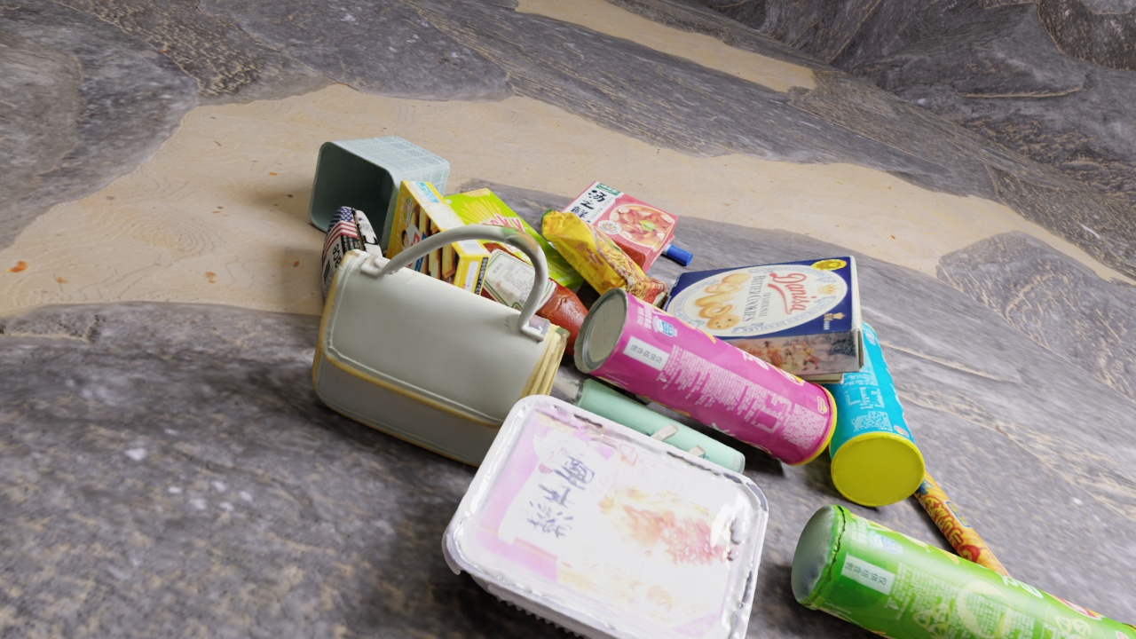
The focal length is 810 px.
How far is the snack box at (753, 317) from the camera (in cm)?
77.0
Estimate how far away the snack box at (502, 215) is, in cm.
82.6
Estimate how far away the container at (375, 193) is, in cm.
82.1
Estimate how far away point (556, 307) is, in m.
0.695
